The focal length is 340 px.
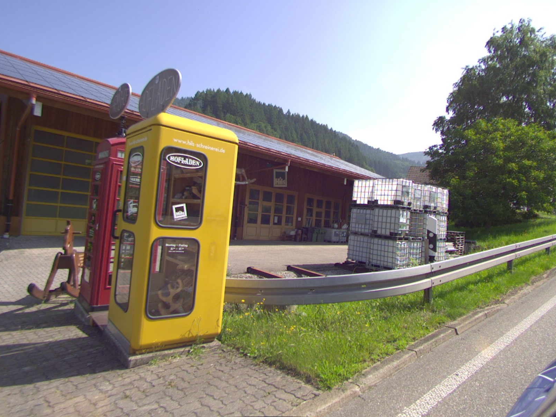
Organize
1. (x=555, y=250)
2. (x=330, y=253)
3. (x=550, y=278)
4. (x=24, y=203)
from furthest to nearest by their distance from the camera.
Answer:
(x=330, y=253) → (x=24, y=203) → (x=555, y=250) → (x=550, y=278)

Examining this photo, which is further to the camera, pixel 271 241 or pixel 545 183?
pixel 545 183

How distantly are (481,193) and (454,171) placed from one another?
245cm

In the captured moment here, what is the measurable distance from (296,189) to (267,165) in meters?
3.53

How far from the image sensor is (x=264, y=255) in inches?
638

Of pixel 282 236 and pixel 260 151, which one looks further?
pixel 282 236

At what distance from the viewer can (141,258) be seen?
529 centimetres

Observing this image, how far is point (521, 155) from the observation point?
27090 mm

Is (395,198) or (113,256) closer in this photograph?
(113,256)

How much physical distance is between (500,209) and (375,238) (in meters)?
15.2

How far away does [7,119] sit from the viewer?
13515 millimetres

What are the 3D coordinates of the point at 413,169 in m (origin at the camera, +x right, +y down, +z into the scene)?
(18.68, -5.18, 47.73)

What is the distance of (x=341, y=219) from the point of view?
28653 mm

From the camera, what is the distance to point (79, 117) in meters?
15.4

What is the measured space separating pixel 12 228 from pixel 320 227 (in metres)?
19.8

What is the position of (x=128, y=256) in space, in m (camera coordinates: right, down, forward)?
(-2.42, 0.76, 5.56)

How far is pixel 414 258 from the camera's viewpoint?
1269cm

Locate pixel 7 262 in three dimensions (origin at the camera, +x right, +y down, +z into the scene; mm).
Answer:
(-8181, 1571, 10311)

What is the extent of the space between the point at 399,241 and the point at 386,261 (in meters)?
0.90

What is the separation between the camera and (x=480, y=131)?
27856 mm

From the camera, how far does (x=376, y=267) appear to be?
13.7 metres

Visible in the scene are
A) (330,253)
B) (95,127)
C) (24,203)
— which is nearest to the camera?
(24,203)

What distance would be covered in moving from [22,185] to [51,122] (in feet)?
9.20
